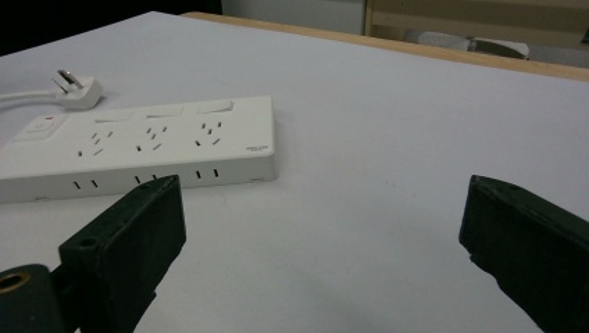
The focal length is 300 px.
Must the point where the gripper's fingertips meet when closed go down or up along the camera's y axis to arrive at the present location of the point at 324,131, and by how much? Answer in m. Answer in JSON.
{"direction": "up", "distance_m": 0.037}

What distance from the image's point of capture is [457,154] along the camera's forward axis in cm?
23.0

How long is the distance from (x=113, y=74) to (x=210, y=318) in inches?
14.54

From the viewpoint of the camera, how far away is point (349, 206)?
198 mm

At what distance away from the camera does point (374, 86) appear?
322 mm

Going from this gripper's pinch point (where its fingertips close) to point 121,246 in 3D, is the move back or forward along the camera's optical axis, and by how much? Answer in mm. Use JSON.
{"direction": "back", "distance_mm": 49}

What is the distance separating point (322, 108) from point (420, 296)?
7.52 inches

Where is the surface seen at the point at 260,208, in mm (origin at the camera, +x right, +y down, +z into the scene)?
(-22, 28, 201)

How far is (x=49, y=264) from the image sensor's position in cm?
17.8

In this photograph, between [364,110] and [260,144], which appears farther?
[364,110]

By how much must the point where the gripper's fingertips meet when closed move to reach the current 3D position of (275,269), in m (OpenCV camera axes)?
(-0.019, 0.051, 0.054)

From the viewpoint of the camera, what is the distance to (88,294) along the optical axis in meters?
0.06

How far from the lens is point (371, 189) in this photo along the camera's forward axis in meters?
0.21

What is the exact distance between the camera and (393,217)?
0.618 feet

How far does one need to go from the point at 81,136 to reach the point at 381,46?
1.350 feet

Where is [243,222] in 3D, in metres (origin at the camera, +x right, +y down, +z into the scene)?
(-0.032, 0.036, 0.193)

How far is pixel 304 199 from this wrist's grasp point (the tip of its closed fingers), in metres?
0.09

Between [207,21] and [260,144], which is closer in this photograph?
[260,144]

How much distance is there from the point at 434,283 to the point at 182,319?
0.421 ft

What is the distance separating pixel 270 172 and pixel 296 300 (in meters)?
0.09

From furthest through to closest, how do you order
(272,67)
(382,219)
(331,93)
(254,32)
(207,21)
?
(207,21) → (254,32) → (272,67) → (331,93) → (382,219)

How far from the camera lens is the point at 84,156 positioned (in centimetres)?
21.8

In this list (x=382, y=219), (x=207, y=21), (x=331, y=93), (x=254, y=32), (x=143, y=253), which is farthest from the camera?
(x=207, y=21)

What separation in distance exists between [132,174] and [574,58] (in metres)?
1.62

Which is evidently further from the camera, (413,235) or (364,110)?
(364,110)

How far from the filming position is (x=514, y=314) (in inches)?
5.56

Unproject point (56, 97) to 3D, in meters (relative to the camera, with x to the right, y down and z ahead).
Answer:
(-0.251, -0.072, 0.316)
